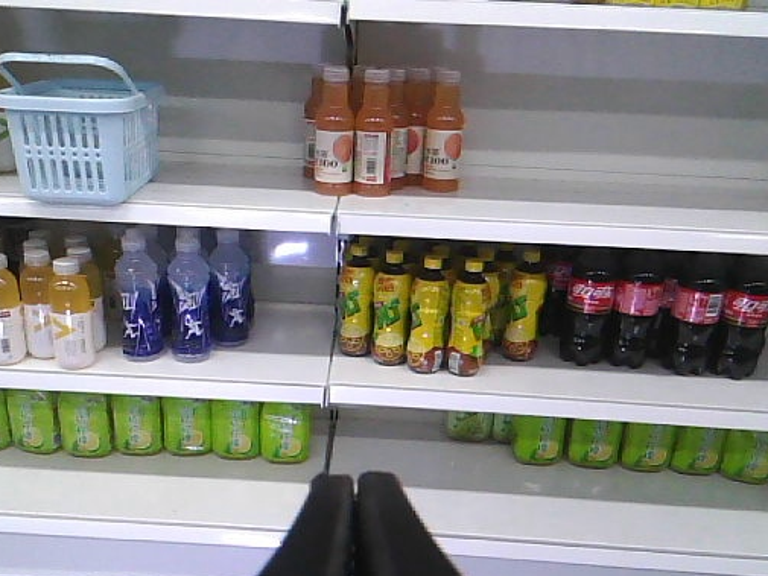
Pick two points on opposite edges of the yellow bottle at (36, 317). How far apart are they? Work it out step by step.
Physical size ≈ 19.0 cm
Opposite edges: (34, 248), (38, 357)
Size in pixels = √((38 − 34)² + (357 − 248)²) = 109 px
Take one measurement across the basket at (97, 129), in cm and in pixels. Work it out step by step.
Physical size ≈ 24.1 cm
Opposite edges: (10, 127), (157, 132)
Size in pixels = √((157 − 10)² + (132 − 127)²) = 147 px
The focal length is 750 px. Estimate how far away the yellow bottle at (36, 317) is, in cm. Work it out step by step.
Depth = focal length × physical size ÷ size in pixels = 750 × 19.0 ÷ 109 = 130.7 cm
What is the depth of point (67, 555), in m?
1.38
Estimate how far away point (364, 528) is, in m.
0.10
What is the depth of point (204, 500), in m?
1.25
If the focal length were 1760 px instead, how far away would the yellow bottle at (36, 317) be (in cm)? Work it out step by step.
Depth = focal length × physical size ÷ size in pixels = 1760 × 19.0 ÷ 109 = 306.8 cm
